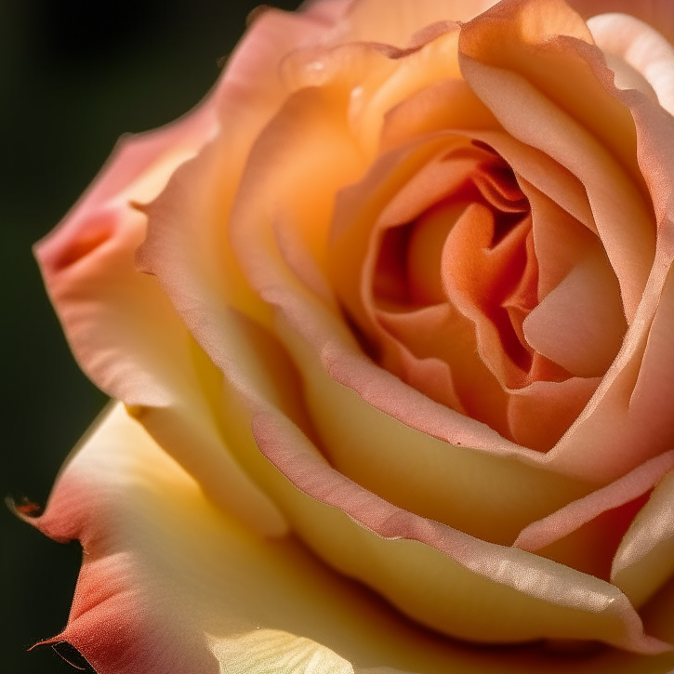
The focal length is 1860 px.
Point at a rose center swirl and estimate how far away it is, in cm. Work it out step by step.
Pixel: (476, 287)
Opposite edges: (367, 173), (588, 399)
Size in pixels = √((588 - 367)² + (399 - 173)²) = 316 px
Physical size ≈ 3.0 cm
Distance = focal length × physical size / size in pixels = 1860 × 3.0 / 316 = 17.7 cm
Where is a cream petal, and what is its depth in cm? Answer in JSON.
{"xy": [270, 637], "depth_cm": 16.6}
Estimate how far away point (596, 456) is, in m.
0.165
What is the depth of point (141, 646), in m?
0.162
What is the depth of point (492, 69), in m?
0.174
